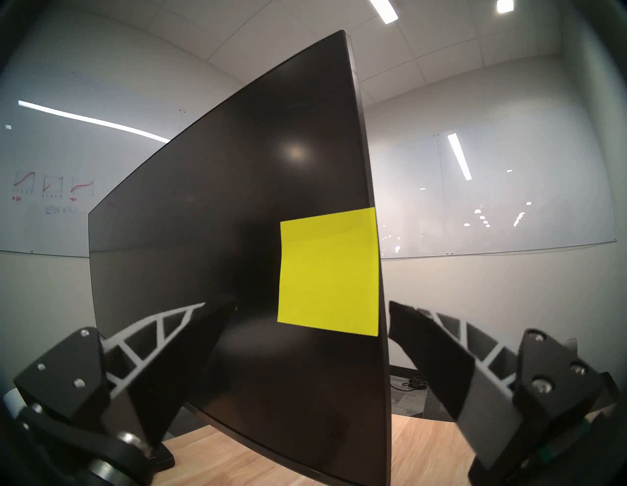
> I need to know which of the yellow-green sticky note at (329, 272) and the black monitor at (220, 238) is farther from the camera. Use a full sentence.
Measured from the camera, the farther of the yellow-green sticky note at (329, 272) and the black monitor at (220, 238) is the black monitor.
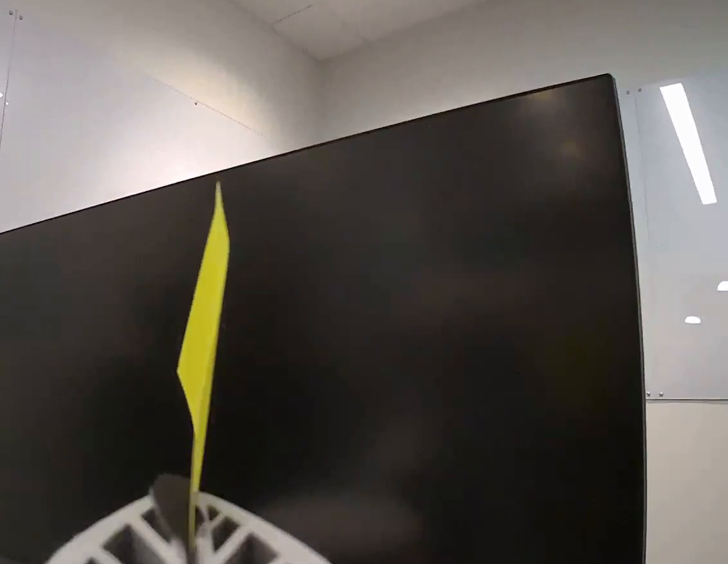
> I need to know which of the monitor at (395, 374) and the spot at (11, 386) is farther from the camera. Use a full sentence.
Measured from the camera, the farther of the monitor at (395, 374) and the spot at (11, 386) is the spot at (11, 386).
